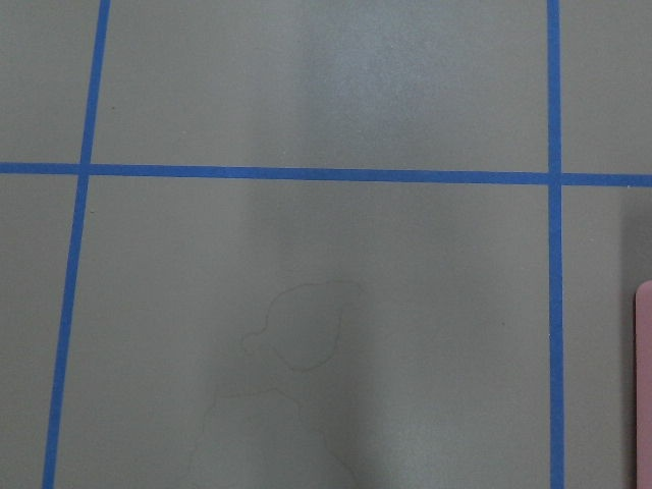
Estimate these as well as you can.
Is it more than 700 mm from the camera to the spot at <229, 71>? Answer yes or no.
no
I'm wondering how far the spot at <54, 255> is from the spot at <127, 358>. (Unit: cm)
approx. 11.3 cm
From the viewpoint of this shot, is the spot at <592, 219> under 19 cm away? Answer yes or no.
no
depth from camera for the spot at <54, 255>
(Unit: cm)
approx. 41.2 cm
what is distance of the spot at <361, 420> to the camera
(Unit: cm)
approx. 37.2 cm
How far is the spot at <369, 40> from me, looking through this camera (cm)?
approx. 41.1 cm
